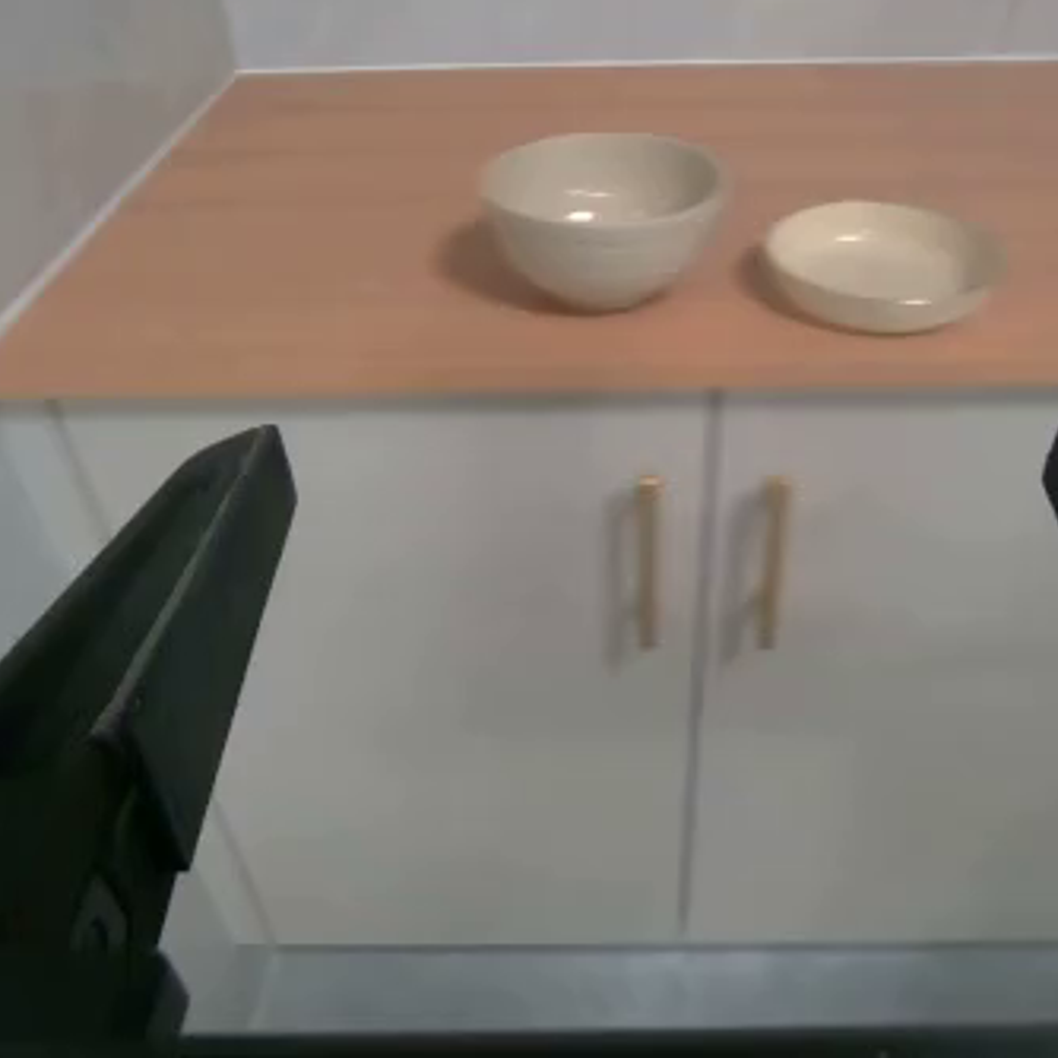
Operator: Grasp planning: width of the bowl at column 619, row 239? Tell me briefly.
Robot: Maybe 4.7 inches.
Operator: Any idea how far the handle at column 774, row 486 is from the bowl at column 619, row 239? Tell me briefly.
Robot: ~6.9 inches
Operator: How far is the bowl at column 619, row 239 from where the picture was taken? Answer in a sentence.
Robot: The depth is 20.8 inches.
